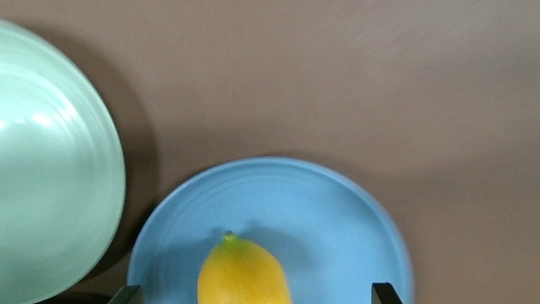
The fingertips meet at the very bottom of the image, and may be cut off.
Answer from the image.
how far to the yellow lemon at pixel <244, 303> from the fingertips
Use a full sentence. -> The straight-line distance between the gripper tips and the yellow lemon at pixel <244, 303> is 80 millimetres.
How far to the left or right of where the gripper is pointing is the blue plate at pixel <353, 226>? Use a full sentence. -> Centering the tool tip on the blue plate at pixel <353, 226> calls for a sideways translation of 63 millimetres right.
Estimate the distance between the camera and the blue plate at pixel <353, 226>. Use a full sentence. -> From the viewpoint of this photo, the blue plate at pixel <353, 226> is 284 millimetres away.
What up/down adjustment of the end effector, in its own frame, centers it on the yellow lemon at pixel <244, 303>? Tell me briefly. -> Go 43 millimetres down.
